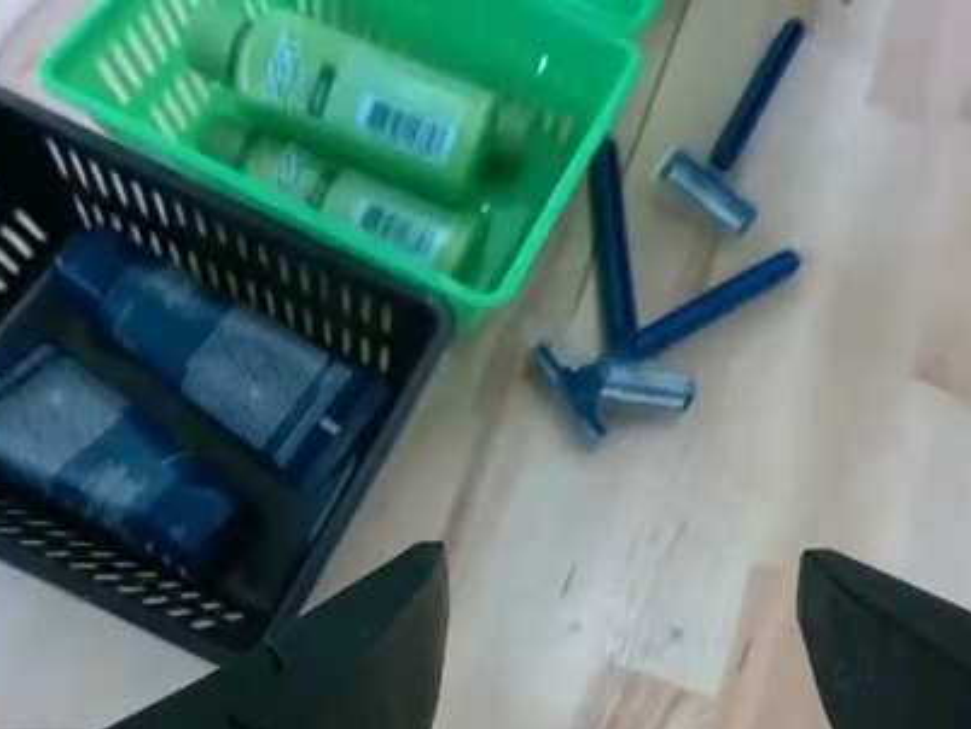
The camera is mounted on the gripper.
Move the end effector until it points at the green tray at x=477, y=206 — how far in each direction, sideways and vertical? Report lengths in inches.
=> left: 1.5 inches, up: 1.6 inches
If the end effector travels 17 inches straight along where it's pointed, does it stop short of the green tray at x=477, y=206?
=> no
